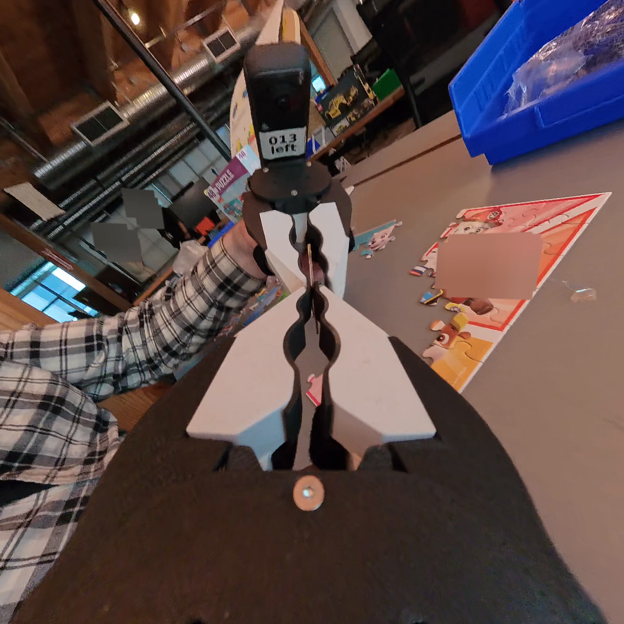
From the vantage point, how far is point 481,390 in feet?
0.521

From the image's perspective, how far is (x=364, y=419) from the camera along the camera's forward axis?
0.067 meters

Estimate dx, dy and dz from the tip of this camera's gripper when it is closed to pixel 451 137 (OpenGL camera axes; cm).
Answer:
(24.0, 28.6, -29.9)

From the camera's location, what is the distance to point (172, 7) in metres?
3.751

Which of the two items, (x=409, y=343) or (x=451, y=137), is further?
(x=451, y=137)

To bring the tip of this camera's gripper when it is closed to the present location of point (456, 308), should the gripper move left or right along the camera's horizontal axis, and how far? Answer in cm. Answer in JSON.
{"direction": "right", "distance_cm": 11.5}

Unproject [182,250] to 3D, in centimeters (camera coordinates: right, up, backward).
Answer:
(-61.3, 29.4, -124.2)

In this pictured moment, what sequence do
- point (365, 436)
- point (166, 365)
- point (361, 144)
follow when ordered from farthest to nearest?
point (361, 144), point (166, 365), point (365, 436)

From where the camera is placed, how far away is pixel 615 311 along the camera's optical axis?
143mm

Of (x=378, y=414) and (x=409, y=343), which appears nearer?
(x=378, y=414)

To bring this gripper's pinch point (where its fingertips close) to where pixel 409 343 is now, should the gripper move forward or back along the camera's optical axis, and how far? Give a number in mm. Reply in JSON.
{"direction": "forward", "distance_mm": 65}

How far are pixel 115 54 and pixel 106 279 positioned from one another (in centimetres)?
346.0

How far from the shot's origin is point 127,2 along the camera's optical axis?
11.742ft

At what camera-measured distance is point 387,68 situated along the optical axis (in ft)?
6.282

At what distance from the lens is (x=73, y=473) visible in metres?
0.291

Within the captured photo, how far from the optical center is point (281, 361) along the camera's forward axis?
84 mm

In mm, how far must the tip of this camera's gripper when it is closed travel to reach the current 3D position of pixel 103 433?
399

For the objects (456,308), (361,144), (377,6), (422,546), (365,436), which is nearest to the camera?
(422,546)

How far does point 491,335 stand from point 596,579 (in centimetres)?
11.7

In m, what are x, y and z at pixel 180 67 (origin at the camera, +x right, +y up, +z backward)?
(-2.267, 4.212, -4.515)

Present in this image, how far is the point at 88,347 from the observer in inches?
14.91

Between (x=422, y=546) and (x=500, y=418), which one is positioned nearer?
(x=422, y=546)

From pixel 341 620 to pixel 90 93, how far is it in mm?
6649

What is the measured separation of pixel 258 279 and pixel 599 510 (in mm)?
330

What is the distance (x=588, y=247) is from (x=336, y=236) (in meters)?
0.169

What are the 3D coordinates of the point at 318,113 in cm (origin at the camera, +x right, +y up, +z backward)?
(4.7, 154.9, -204.7)

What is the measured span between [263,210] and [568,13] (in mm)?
507
